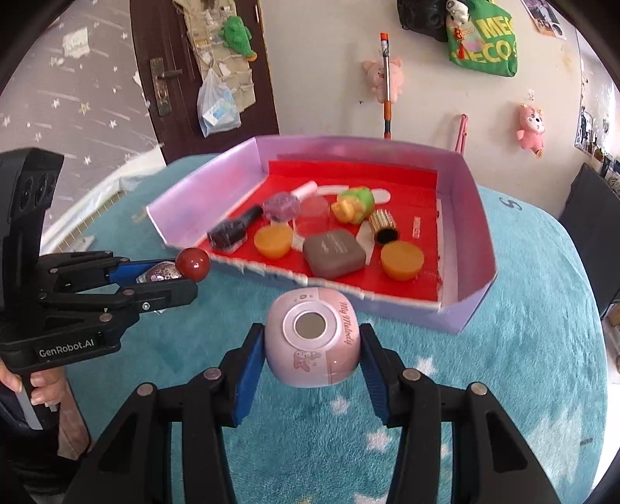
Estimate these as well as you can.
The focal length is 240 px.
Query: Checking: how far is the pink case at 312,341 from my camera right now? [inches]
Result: 4
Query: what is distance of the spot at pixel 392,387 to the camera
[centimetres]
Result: 7
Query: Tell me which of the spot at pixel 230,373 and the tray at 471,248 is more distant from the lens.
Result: tray at 471,248
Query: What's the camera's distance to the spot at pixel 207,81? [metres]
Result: 0.69
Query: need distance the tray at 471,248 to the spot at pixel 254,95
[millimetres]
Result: 1297
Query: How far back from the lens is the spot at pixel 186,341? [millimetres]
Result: 173
